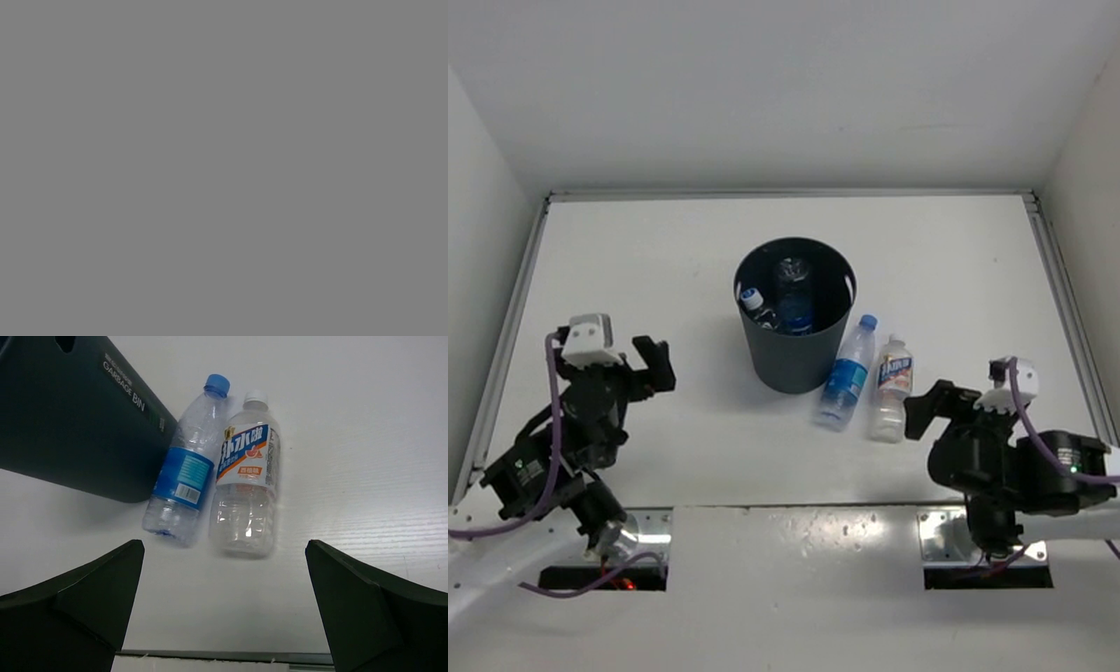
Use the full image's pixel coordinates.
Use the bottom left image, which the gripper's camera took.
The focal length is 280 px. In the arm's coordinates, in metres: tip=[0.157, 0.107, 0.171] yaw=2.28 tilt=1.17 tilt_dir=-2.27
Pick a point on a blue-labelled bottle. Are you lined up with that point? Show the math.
Blue-labelled bottle: pixel (183, 469)
Going straight down, the gripper lands at: (283, 568)
Offset right in the picture: about -0.099 m
Offset up in the picture: about 0.114 m
Picture right, in the arm's axes = (cos(yaw), sin(yaw)) = (cos(2.28), sin(2.28)) = (-0.651, 0.759)
Picture up, in the arm's axes = (-sin(yaw), cos(yaw)) = (-0.759, -0.651)
Move = offset right * picture right + offset up * picture up = -0.099 * (-0.651, 0.759) + 0.114 * (-0.759, -0.651) = (-0.022, -0.149) m
Target = tip + move = (0.157, 0.107) + (-0.022, -0.149) = (0.135, -0.042) m
Length of the move = sqrt((-0.022)^2 + (-0.149)^2) = 0.151 m
Lined up (within 0.02 m)? 0.151 >= 0.02, so no
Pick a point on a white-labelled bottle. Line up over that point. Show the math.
White-labelled bottle: pixel (245, 479)
Going straight down, the gripper lands at: (283, 568)
Offset right in the picture: about -0.024 m
Offset up in the picture: about 0.089 m
Picture right, in the arm's axes = (cos(yaw), sin(yaw)) = (cos(2.28), sin(2.28)) = (-0.651, 0.759)
Picture up, in the arm's axes = (-sin(yaw), cos(yaw)) = (-0.759, -0.651)
Move = offset right * picture right + offset up * picture up = -0.024 * (-0.651, 0.759) + 0.089 * (-0.759, -0.651) = (-0.052, -0.076) m
Target = tip + move = (0.157, 0.107) + (-0.052, -0.076) = (0.105, 0.031) m
Length of the move = sqrt((-0.052)^2 + (-0.076)^2) = 0.092 m
Lined up to begin with (within 0.02 m)? 0.092 >= 0.02, so no
